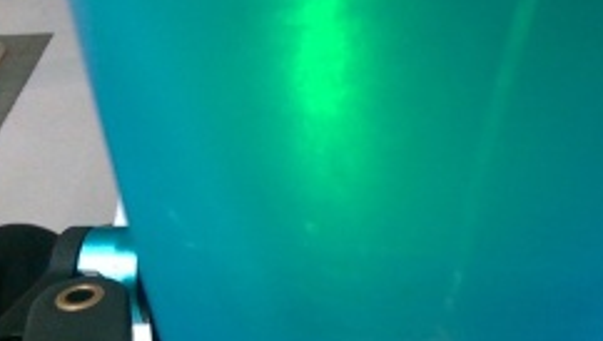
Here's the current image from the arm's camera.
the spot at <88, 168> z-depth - 4.8 ft.
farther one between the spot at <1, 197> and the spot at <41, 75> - The spot at <41, 75>.
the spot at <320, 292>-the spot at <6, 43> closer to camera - The spot at <320, 292>.
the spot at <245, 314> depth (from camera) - 0.2 ft.
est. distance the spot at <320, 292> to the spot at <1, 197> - 5.1 ft.
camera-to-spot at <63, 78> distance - 5.8 ft.
